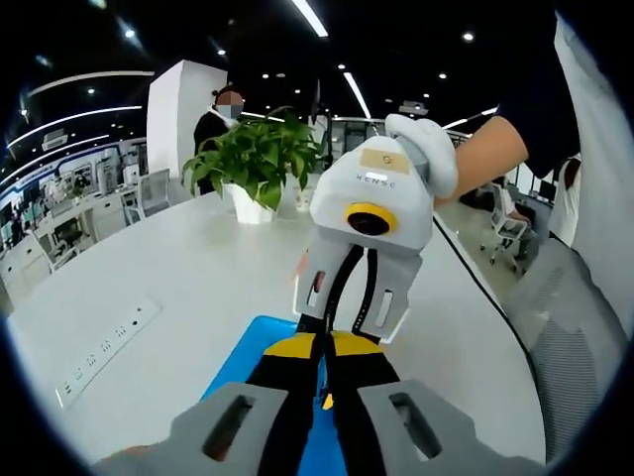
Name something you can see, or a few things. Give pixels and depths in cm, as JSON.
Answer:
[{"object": "tan label", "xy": [384, 160], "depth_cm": 9.6}]

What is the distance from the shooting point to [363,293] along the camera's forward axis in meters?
0.33

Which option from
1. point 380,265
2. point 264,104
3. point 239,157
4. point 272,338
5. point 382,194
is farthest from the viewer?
point 264,104

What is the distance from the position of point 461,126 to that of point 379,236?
664.7 centimetres

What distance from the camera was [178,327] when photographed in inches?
9.12

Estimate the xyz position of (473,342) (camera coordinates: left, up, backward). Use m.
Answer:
(-0.214, -0.145, -0.210)

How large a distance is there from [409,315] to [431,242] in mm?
306

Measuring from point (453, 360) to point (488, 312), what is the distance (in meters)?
0.14

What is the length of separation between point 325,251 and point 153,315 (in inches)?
12.14

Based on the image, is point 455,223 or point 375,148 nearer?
point 375,148

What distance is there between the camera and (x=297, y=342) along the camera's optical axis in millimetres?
99

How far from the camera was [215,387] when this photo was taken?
0.13m

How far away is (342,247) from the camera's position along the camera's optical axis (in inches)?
5.95

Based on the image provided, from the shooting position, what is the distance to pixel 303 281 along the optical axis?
150 mm

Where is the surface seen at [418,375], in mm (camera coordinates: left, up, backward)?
(-112, -155, -183)

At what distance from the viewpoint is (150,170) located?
96.45 inches

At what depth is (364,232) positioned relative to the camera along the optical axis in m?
0.11

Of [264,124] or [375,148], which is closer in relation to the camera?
[375,148]
